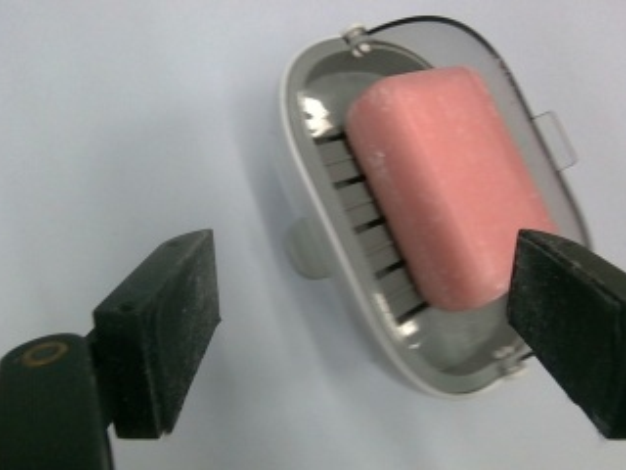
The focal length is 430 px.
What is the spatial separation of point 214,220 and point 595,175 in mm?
179

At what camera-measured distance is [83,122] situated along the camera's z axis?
0.195m

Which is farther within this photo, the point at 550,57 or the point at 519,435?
the point at 550,57

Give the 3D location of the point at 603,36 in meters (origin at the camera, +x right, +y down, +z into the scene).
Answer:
(0.147, -0.101, 0.207)

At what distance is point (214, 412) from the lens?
0.580 feet

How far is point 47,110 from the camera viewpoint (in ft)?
0.641

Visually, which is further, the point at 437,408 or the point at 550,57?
the point at 550,57

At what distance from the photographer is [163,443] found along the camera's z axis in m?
0.175

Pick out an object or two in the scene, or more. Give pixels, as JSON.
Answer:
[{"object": "soap dish", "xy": [315, 243]}]

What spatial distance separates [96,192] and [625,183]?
0.244 meters

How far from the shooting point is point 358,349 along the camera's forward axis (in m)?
0.181

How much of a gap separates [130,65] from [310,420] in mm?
178

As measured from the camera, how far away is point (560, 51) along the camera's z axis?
205 millimetres

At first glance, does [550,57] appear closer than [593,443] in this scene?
No

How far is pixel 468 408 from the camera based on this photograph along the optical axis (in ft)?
0.584

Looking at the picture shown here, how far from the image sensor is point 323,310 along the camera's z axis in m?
0.183

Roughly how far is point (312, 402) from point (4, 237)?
0.487 ft

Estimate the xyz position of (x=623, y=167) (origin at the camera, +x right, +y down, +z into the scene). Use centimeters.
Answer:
(14.9, -3.2, 19.7)
